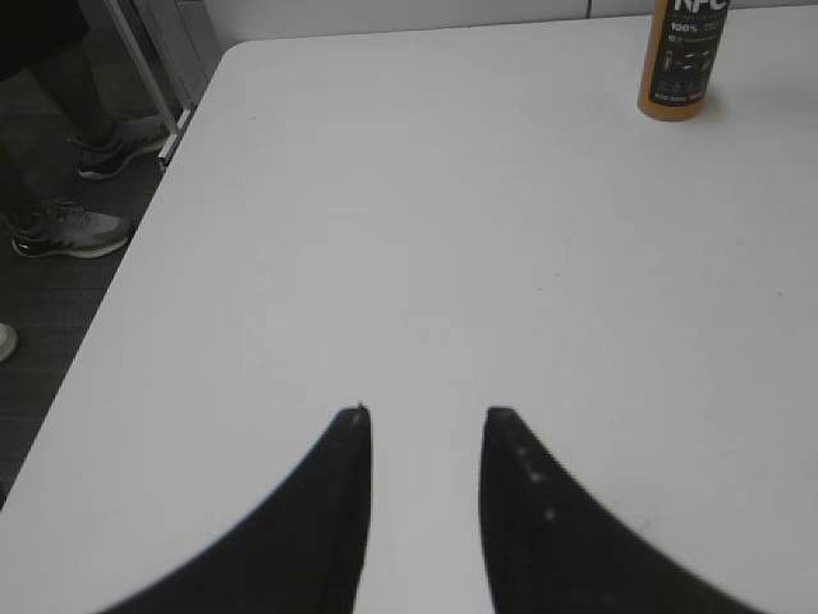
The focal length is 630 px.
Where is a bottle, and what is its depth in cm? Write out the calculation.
Position in the image: (685, 31)
Opposite edges: (647, 51), (712, 63)
Size in the image = sqrt((712 - 647)^2 + (63 - 51)^2) = 66 px
True size: about 4.9 cm
Distance from the camera = focal length * true size / size in the image = 630 * 4.9 / 66 = 46.8 cm
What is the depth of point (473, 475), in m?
0.335
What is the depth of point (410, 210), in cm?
47.6
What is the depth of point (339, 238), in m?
0.464
